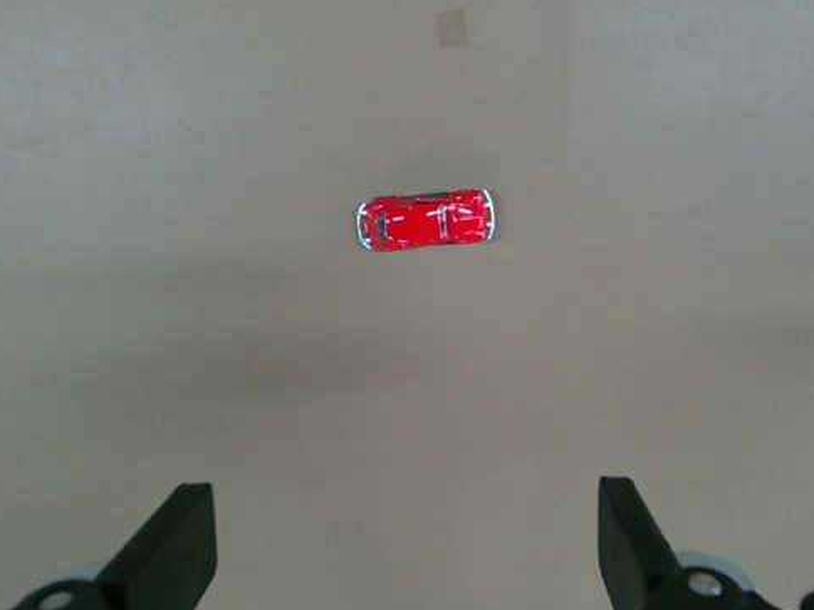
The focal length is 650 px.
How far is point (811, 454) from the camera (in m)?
0.593
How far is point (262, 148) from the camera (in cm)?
56.2
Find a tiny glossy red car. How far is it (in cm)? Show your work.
Position in the image: (448, 217)
Edges: (356, 226), (493, 215)
Size in pixels = sqrt((493 - 356)^2 + (226 - 215)^2) = 137 px
Physical size ≈ 11.9 cm
Distance from the camera = focal length * physical size / size in pixels = 650 * 11.9 / 137 = 56.5 cm
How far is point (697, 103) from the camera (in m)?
0.544
